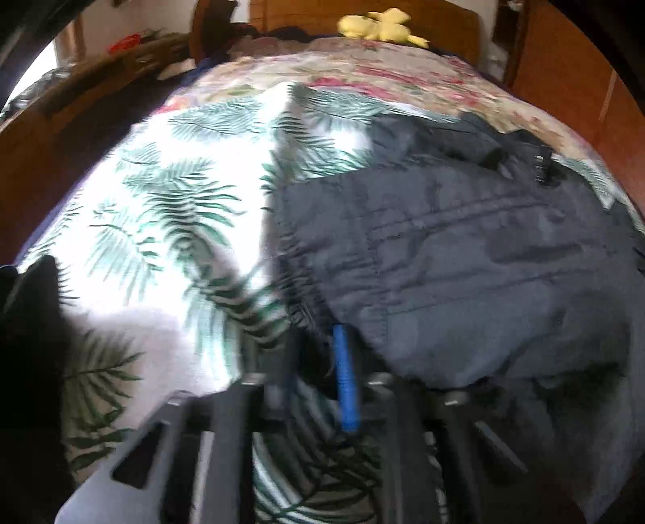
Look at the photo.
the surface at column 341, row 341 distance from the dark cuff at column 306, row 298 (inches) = 1.2
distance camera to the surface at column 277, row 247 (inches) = 5.4
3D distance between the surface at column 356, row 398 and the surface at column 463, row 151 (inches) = 9.4
